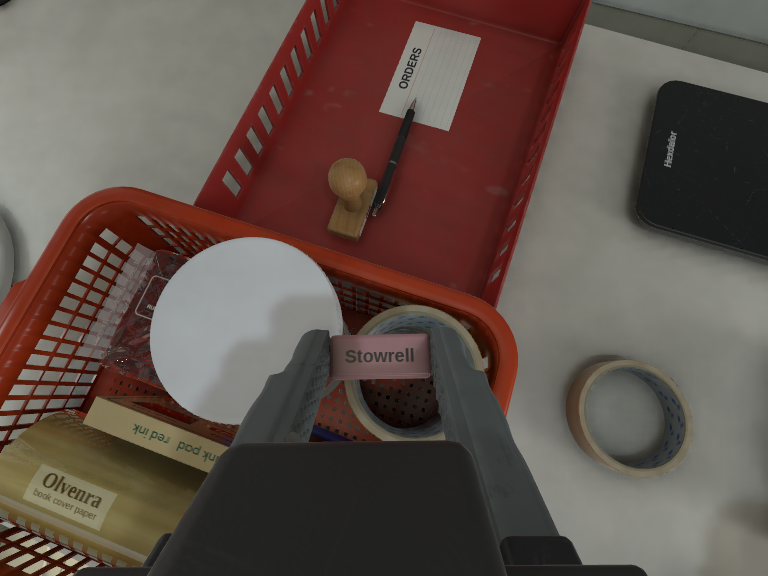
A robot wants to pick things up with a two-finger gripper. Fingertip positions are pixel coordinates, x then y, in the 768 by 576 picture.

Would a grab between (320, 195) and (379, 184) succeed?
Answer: Yes

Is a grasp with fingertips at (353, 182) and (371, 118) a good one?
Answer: No

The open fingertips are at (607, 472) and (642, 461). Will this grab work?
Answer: No

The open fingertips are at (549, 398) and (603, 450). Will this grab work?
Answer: No

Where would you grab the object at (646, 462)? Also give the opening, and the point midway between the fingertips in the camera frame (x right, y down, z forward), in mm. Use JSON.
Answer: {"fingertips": [[623, 446], [626, 488]], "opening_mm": 31, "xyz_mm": [195, 145, 315]}

